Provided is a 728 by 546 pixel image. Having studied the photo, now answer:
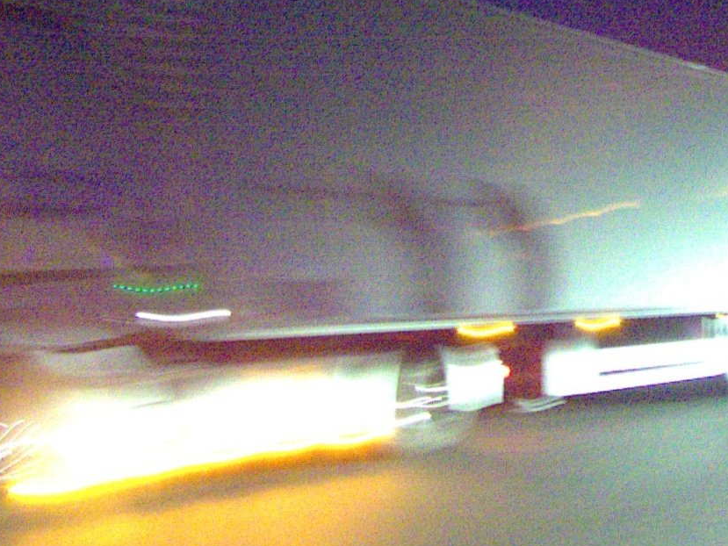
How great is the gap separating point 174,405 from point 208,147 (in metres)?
1.88

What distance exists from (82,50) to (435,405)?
4.14 m

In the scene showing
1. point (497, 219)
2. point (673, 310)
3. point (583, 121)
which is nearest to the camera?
point (497, 219)

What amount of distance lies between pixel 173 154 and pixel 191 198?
1.06 feet

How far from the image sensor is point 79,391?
645 centimetres

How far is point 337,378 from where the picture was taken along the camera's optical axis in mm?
6982

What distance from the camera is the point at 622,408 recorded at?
998 cm

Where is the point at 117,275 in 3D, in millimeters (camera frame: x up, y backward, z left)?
(-13, -5951, 1645)

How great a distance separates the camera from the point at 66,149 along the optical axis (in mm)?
5780

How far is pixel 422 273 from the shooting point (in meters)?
7.45

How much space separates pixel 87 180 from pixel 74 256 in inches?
19.7

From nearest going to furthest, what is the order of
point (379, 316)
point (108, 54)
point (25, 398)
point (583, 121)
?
point (25, 398), point (108, 54), point (379, 316), point (583, 121)

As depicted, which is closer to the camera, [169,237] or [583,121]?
[169,237]

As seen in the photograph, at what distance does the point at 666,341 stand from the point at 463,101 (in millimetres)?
4004

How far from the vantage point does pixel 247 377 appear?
21.4 ft

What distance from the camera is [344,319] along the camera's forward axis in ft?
22.8

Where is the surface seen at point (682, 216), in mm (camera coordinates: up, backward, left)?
(636, -9921, -3705)

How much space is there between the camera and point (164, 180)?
616 cm

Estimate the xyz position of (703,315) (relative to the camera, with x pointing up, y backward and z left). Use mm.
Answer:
(-530, -11123, -4436)

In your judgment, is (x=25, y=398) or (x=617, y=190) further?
(x=617, y=190)

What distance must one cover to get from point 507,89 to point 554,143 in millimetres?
822

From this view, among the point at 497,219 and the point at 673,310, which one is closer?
the point at 497,219

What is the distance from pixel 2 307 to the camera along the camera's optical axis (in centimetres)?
552
